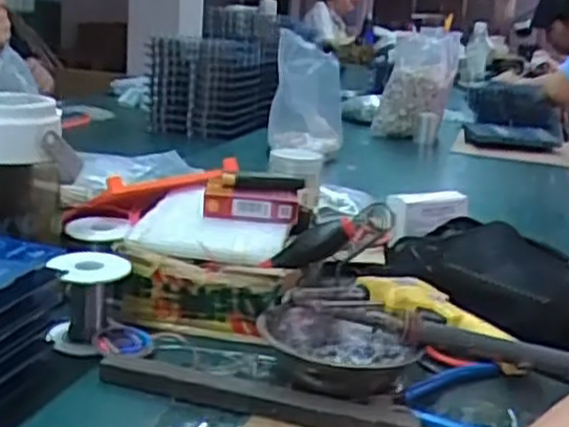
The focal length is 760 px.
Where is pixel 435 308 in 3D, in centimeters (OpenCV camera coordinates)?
(12.9, 8.2, 64.4)

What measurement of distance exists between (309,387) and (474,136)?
3.727 ft

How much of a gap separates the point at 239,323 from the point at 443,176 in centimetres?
80.7

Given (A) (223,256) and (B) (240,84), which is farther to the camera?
(B) (240,84)

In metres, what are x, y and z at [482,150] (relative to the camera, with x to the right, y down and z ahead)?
(0.401, -0.127, 1.524)

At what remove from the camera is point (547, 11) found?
6.643ft

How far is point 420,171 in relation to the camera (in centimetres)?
140.2

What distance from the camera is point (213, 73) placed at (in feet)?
4.778

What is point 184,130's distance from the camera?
1532 mm

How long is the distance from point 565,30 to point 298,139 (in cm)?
112.4

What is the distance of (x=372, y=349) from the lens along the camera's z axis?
0.594m

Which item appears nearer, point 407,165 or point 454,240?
point 454,240

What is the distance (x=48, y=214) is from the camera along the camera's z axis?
678mm

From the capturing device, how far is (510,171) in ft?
4.724

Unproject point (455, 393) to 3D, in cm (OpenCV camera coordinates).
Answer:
(13.1, 13.8, 57.7)

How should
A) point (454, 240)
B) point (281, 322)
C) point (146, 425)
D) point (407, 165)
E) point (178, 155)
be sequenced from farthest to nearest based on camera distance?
1. point (407, 165)
2. point (178, 155)
3. point (454, 240)
4. point (281, 322)
5. point (146, 425)

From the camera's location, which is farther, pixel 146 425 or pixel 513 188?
pixel 513 188

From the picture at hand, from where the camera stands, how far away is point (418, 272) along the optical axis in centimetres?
73.2

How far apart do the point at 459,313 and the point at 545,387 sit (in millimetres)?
91

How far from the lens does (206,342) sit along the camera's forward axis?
0.632 meters

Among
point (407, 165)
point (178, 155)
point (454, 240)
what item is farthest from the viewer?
point (407, 165)

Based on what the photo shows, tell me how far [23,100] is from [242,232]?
0.217 metres

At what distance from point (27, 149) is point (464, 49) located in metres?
2.048
